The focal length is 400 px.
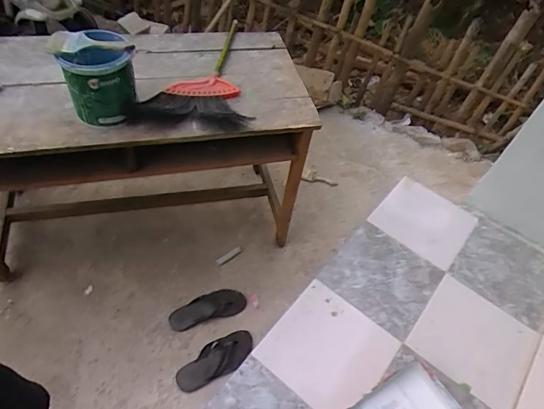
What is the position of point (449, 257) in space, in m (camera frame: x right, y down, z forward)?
(0.757, 0.226, 1.723)

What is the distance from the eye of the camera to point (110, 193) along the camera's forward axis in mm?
1906

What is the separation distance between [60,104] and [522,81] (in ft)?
7.346

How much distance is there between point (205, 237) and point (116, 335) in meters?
0.513

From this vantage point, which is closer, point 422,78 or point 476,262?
point 476,262

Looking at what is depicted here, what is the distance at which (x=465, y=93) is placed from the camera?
2364mm

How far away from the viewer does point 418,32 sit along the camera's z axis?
2.361 m

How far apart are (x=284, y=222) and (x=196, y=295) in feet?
1.462

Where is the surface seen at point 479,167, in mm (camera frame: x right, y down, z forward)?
(1119, -200, 2176)

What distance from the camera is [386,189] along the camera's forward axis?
2007 millimetres

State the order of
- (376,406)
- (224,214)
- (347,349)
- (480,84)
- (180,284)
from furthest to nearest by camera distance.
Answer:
(480,84) > (224,214) > (180,284) > (347,349) > (376,406)

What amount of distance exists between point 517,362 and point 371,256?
633mm

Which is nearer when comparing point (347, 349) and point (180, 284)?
point (347, 349)

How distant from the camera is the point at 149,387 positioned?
135.4 cm

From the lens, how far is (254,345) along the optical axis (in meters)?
1.428

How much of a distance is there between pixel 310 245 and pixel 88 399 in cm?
99.1

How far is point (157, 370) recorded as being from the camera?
4.549 ft

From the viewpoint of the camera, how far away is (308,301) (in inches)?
61.14

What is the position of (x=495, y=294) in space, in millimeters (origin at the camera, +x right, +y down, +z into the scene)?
(902, 364, 1629)

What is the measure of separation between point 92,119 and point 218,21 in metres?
1.861

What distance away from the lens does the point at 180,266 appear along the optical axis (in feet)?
5.253

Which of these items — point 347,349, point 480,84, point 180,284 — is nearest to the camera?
point 347,349

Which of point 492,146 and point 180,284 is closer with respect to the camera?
point 180,284
